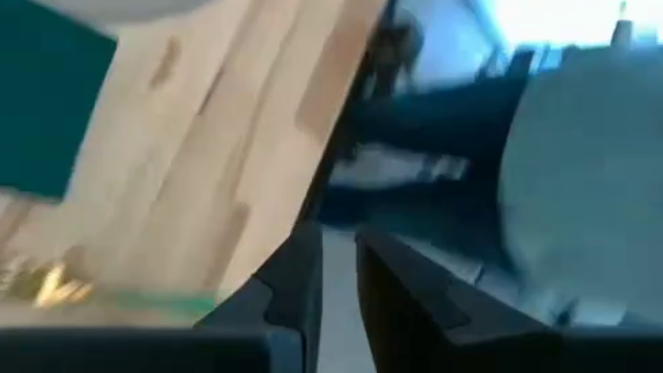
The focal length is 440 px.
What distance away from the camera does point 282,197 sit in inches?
16.36

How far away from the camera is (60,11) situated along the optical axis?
10.58 inches

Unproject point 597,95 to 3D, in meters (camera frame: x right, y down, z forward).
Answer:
(0.363, -0.125, 0.615)

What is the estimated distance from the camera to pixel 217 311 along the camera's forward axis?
0.063 m

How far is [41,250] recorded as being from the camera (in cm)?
28.1

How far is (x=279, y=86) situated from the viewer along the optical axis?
0.397 metres

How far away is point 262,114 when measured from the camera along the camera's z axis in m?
0.388

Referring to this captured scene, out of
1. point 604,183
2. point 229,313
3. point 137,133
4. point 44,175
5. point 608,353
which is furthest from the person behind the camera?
point 604,183

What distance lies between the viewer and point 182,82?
0.333m

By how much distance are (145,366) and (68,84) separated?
0.958 feet

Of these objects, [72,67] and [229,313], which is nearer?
[229,313]

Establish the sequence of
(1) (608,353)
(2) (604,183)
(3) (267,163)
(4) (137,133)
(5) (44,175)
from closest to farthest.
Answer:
(1) (608,353)
(5) (44,175)
(4) (137,133)
(3) (267,163)
(2) (604,183)

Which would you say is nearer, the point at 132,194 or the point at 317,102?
the point at 132,194

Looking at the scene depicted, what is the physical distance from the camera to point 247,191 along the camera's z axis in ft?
1.269

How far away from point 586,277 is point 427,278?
0.668 metres

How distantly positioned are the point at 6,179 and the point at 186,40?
15.9cm

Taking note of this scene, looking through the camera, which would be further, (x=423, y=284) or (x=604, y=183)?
(x=604, y=183)

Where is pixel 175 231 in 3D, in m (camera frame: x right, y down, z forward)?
(-0.125, 0.036, 0.345)

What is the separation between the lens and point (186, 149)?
34.3 centimetres

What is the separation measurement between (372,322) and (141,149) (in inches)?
10.88

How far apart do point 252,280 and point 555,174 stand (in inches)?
26.12

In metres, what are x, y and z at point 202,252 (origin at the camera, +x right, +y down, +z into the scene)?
(-0.108, 0.056, 0.365)

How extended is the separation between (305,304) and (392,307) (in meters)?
0.022
